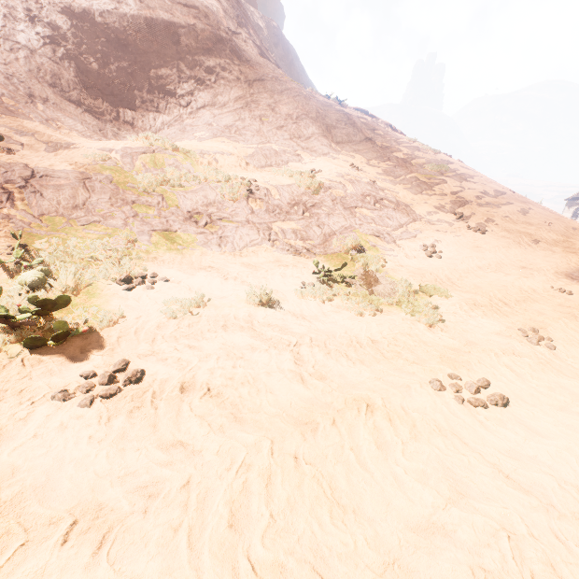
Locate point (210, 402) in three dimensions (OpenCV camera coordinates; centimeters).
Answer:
(-78, 112, 299)

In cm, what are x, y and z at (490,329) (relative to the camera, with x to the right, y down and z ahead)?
(380, 75, 559)

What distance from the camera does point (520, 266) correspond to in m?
8.52

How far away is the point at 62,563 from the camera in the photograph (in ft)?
5.56

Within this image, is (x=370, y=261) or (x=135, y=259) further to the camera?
(x=370, y=261)

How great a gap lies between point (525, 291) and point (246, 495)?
813cm

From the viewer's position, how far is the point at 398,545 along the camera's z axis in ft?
6.51

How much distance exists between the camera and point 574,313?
6.49 m

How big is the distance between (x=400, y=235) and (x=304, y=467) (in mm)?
8699

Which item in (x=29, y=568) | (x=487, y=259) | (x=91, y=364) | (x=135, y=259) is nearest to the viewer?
(x=29, y=568)

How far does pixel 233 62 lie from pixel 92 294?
15808 mm

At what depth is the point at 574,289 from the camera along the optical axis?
24.8 feet

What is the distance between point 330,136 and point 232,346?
13.8 m

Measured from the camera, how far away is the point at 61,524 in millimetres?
1877

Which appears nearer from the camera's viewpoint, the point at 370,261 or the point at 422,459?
the point at 422,459

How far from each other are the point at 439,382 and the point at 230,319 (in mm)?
3031

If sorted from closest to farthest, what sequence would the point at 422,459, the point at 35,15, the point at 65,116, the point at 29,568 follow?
the point at 29,568 → the point at 422,459 → the point at 65,116 → the point at 35,15

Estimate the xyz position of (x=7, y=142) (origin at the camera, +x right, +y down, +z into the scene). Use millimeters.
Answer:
(-7701, -4027, 8269)

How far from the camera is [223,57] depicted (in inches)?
597

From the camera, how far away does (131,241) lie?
6.57 meters

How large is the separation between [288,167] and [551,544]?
12145 mm

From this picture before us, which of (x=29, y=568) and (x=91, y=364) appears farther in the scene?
(x=91, y=364)

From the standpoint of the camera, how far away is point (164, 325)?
4307mm
